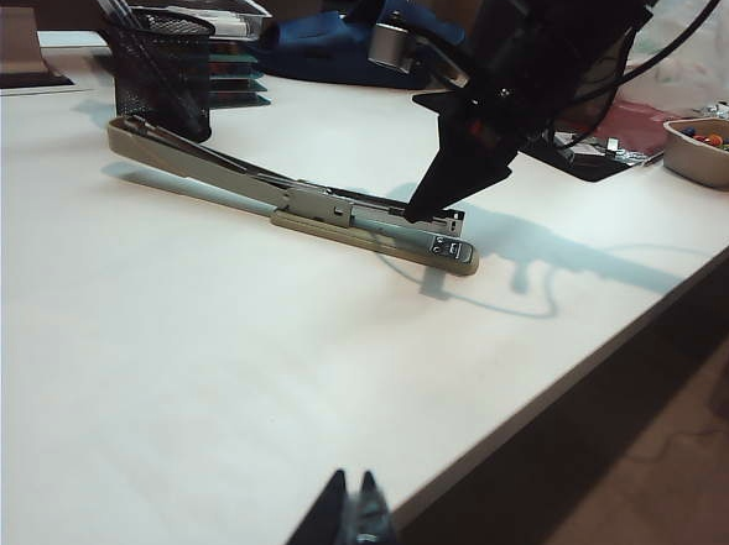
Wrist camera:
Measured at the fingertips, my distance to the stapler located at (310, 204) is 341 millimeters.
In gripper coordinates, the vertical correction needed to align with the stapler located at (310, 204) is 83 millimeters down.
